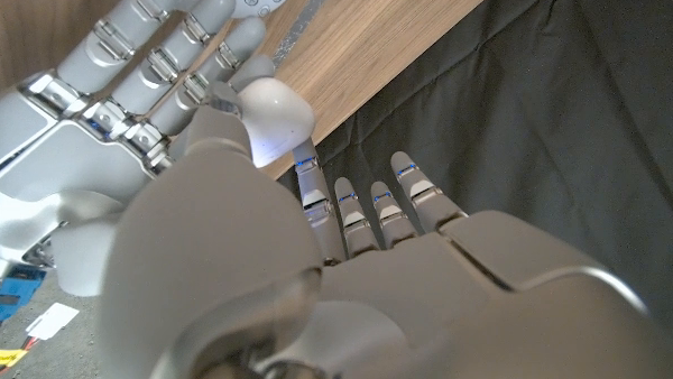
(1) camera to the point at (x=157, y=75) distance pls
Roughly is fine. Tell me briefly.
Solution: I'd say 146 mm.
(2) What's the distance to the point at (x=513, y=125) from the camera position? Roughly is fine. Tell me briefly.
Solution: 408 mm from the camera.
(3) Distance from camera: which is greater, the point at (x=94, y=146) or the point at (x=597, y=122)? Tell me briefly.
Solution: My answer is the point at (x=597, y=122).
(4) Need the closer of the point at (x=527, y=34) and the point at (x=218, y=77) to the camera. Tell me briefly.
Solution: Looks like the point at (x=218, y=77).
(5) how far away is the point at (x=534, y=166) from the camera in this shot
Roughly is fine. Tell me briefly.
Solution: I'd say 401 mm.
